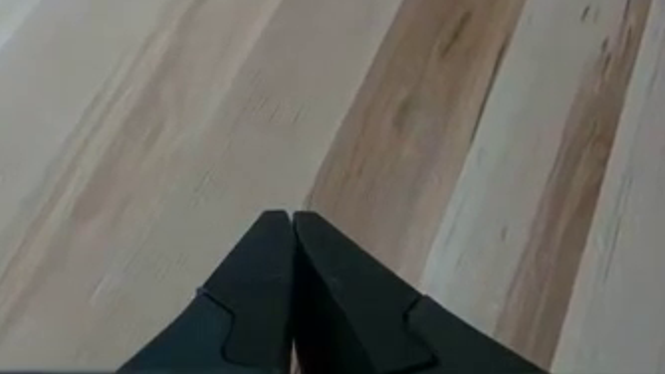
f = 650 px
Distance of the spot at (363, 94) from the lens? -> The spot at (363, 94) sits 24.0 cm from the camera.
Estimate how far from the lens the spot at (275, 70) is. -> The spot at (275, 70) appears at a camera distance of 24.2 cm.
So how far away from us is the spot at (576, 132) in this picture? -> The spot at (576, 132) has a depth from the camera of 24.0 cm.
The spot at (44, 233): less than 16 cm from camera? Answer yes or no. -> no
The spot at (636, 291) and the spot at (580, 207): distance? -> Taking depth into account, the spot at (636, 291) and the spot at (580, 207) are 3.0 cm apart.
